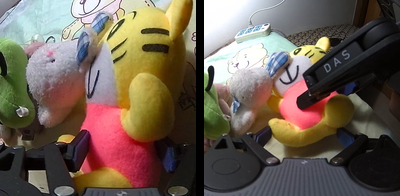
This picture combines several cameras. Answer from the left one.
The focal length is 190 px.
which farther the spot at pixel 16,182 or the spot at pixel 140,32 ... the spot at pixel 140,32
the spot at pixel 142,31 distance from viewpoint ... 111 mm
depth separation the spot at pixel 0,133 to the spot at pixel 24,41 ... 123 mm
